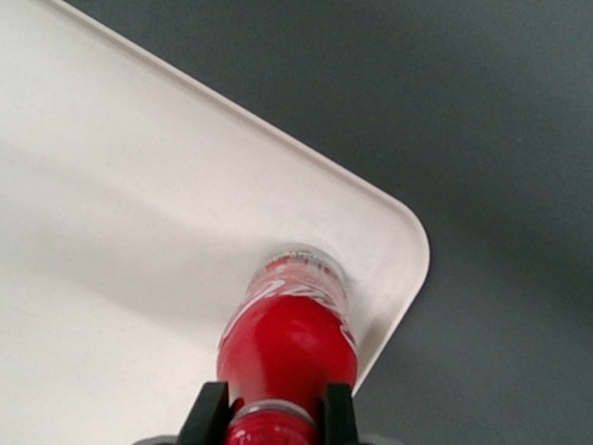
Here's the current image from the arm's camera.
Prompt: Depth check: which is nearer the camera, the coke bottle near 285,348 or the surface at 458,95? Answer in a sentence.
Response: Of the coke bottle near 285,348 and the surface at 458,95, the one in front from the camera's view is the coke bottle near 285,348.

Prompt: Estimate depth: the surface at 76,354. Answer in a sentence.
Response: The z-distance from the camera to the surface at 76,354 is 30.9 centimetres.

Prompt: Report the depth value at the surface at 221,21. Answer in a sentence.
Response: The range from the camera to the surface at 221,21 is 30.1 centimetres.

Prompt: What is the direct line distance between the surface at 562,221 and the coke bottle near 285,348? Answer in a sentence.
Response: The actual distance between the surface at 562,221 and the coke bottle near 285,348 is close to 21.3 centimetres.

